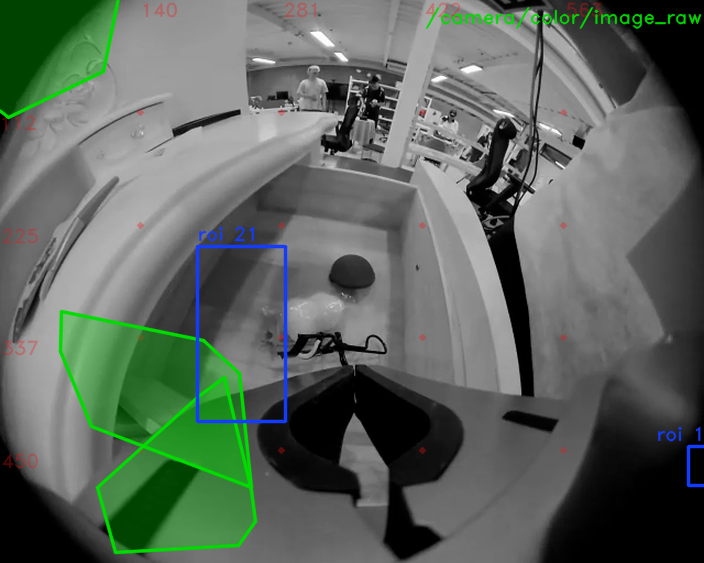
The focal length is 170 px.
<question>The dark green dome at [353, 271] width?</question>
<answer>I'd estimate 5.7 cm.</answer>
